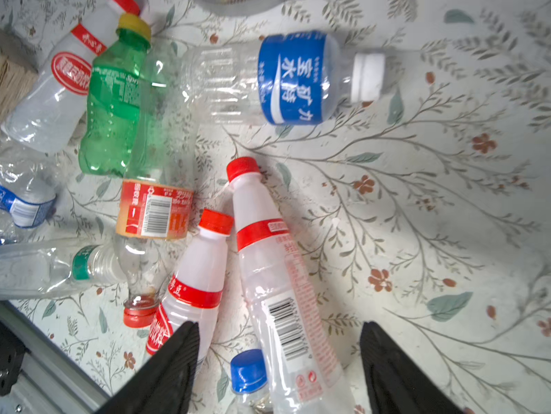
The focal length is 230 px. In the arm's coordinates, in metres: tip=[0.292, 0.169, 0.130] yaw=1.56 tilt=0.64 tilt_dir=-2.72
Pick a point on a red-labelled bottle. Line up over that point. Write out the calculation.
Red-labelled bottle: at (276, 269)
Spot straight below the gripper: (311, 286)
Error right in the picture ≈ -0.023 m
Error up in the picture ≈ 0.013 m
Picture right, in the arm's axes = (cos(yaw), sin(yaw)) = (cos(1.56), sin(1.56)) = (0.011, 1.000)
Picture up, in the arm's axes = (-sin(yaw), cos(yaw)) = (-1.000, 0.011)
Move = error right * picture right + error up * picture up = -0.023 * (0.011, 1.000) + 0.013 * (-1.000, 0.011) = (-0.013, -0.023) m
Goal = tip + move = (0.292, 0.169) + (-0.013, -0.023) = (0.279, 0.146) m
Length of the move = sqrt((-0.013)^2 + (-0.023)^2) = 0.026 m
Lined up to begin with (within 0.02 m)? 0.026 >= 0.02, so no
